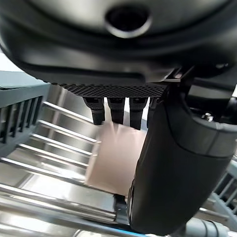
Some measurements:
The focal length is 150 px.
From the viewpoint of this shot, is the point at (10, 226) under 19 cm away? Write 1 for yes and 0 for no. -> 1
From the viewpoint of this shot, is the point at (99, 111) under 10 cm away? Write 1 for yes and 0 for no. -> 0
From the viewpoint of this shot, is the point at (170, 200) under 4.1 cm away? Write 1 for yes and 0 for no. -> 0
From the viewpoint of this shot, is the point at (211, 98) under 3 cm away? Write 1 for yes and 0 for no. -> 0
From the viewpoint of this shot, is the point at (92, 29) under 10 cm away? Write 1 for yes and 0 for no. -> 1
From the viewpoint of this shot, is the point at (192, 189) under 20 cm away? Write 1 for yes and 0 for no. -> 1
